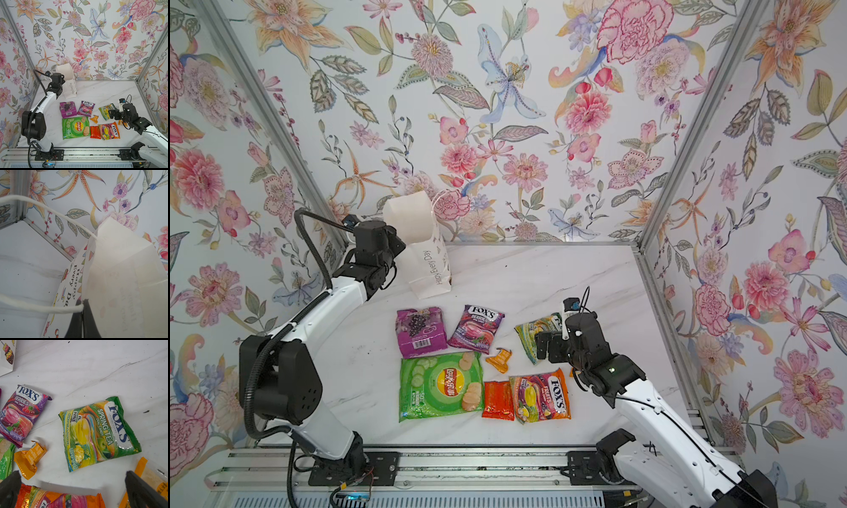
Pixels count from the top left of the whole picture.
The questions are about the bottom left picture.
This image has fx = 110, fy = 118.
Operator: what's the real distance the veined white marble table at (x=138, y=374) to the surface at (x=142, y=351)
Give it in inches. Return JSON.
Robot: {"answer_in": 3.0}
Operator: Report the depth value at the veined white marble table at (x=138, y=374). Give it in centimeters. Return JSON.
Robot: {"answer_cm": 28.7}
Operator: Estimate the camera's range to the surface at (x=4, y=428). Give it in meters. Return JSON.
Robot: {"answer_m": 0.265}
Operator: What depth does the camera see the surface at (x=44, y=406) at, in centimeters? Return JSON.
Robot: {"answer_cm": 28.5}
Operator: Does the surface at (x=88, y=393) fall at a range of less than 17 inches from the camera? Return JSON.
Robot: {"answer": true}
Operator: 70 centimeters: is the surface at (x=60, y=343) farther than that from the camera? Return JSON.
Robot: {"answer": false}
